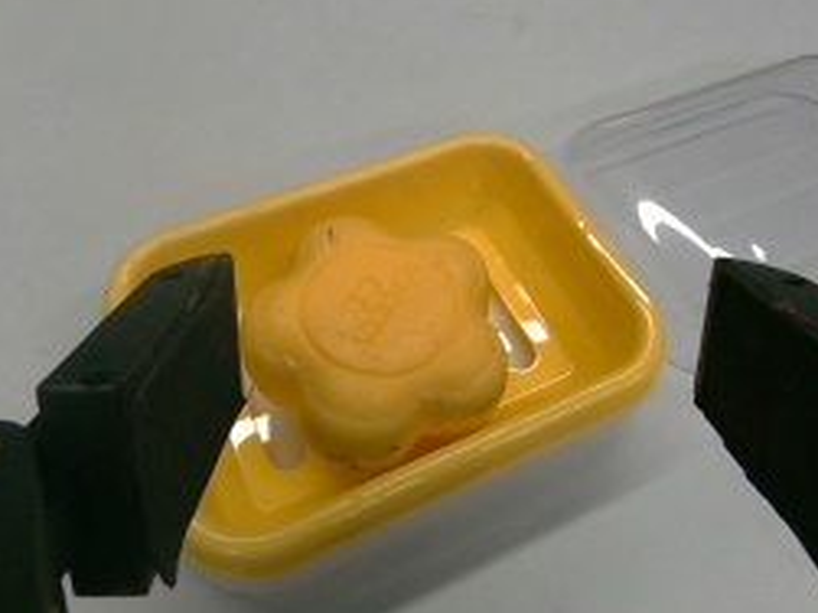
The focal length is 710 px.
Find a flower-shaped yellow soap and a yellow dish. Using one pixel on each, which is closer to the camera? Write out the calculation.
Flower-shaped yellow soap: pixel (373, 353), depth ≈ 15.9 cm
Yellow dish: pixel (474, 187), depth ≈ 22.0 cm
Depths: 15.9 < 22.0
Closer: flower-shaped yellow soap
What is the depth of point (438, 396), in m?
0.158
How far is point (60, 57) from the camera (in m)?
0.277
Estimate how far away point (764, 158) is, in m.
0.263
